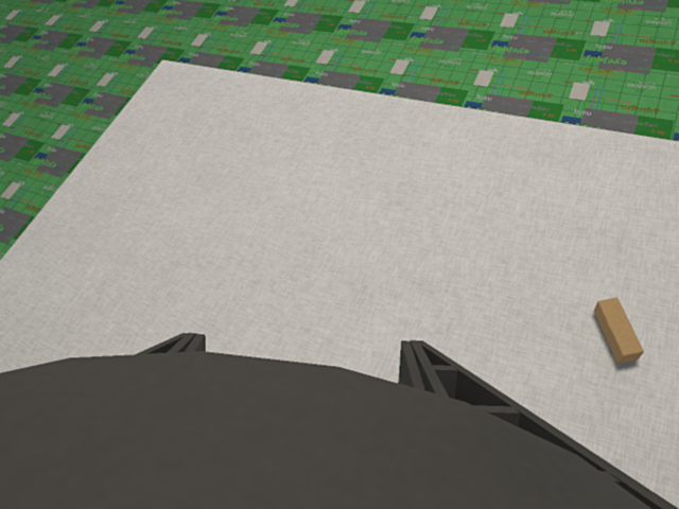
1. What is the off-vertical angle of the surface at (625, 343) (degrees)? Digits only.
89
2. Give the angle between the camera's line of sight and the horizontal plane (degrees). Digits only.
57
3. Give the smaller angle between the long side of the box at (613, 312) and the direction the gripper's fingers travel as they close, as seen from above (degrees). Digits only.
80
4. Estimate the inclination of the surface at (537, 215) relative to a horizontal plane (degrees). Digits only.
0
